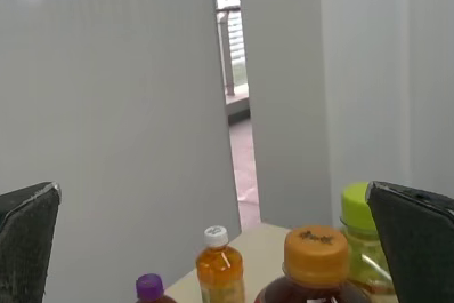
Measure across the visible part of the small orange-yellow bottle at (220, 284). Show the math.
Real span: about 5.1 cm
Opposite edges: (201, 287), (243, 282)
Span in pixels = sqrt((243 - 201)^2 + (287 - 282)^2) = 42 px
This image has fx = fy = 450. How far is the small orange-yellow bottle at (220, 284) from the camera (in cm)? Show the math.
Distance from the camera = focal length * real span / span in pixels = 450 * 5.1 / 42 = 54.6 cm
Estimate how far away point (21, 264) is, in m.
0.078
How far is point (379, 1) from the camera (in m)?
0.865
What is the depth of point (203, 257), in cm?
54.7
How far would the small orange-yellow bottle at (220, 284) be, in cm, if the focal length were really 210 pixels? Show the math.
Distance from the camera = focal length * real span / span in pixels = 210 * 5.1 / 42 = 25.5 cm
